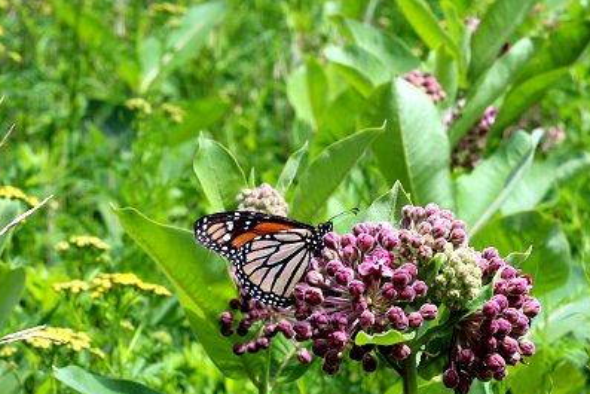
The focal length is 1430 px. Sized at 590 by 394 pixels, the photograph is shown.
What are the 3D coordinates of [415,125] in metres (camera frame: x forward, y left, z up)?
(2.96, -0.25, 0.15)

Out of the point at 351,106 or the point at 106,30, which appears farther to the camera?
the point at 106,30

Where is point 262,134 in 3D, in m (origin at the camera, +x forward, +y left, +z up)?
(5.41, 0.12, 0.23)

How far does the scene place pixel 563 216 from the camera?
13.4 ft

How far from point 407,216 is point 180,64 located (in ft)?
11.1

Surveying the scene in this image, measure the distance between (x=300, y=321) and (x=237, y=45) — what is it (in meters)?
4.42

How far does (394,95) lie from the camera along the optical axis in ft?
9.78

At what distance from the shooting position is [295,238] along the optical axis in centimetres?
222

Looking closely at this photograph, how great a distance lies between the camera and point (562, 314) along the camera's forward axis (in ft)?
10.1

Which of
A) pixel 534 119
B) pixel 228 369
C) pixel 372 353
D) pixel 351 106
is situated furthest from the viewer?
pixel 534 119

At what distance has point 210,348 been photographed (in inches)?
96.3

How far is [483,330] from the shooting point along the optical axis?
183cm

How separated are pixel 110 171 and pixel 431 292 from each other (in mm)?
3078

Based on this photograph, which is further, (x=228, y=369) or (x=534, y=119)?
(x=534, y=119)

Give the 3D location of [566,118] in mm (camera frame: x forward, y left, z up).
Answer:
(4899, -924, 266)

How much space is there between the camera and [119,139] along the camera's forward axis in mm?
5022

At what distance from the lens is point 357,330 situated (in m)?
1.78

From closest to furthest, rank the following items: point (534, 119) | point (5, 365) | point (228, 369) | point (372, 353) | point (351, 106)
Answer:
point (372, 353)
point (228, 369)
point (5, 365)
point (351, 106)
point (534, 119)

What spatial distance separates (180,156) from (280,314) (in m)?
2.37

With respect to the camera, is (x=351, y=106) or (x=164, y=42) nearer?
(x=351, y=106)

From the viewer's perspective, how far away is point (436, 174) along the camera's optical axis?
117 inches

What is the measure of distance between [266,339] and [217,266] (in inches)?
6.5

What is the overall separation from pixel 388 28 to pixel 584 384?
330 cm
